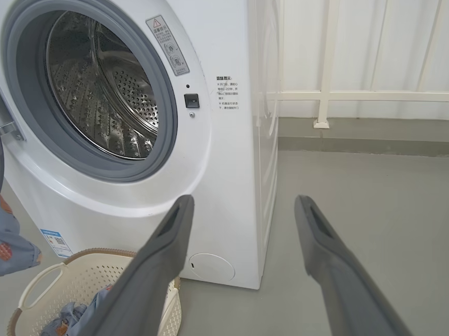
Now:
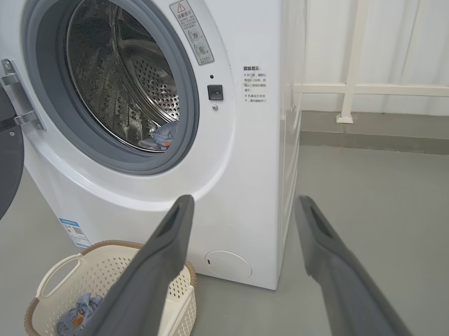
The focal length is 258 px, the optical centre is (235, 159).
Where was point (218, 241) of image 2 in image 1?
[200, 244]
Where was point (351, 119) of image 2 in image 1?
[327, 124]
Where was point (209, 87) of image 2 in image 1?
[186, 96]
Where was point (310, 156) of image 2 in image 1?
[290, 161]
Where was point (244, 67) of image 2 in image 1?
[217, 77]
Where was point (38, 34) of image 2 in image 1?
[18, 47]
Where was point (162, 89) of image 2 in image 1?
[143, 99]
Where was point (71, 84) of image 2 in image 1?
[51, 95]
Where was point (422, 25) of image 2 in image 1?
[389, 34]
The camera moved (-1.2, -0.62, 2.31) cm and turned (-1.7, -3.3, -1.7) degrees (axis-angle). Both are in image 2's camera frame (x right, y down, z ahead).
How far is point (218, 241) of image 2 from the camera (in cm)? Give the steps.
Same point in image 1: (200, 244)
Lens distortion: small
Corrected for the turn = (200, 244) rotated by (1.7, 3.3, 1.7) degrees = (213, 234)
Parallax in y = 234 - 241 = -7 px, too small to triangulate
Estimated depth ~ 51.2 cm
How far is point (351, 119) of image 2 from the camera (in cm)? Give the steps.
Same point in image 1: (327, 124)
Lens distortion: small
Corrected for the turn = (327, 124) rotated by (1.7, 3.3, 1.7) degrees = (346, 118)
Parallax in x = 346 - 351 = -5 px, too small to triangulate
Estimated depth ~ 114.6 cm
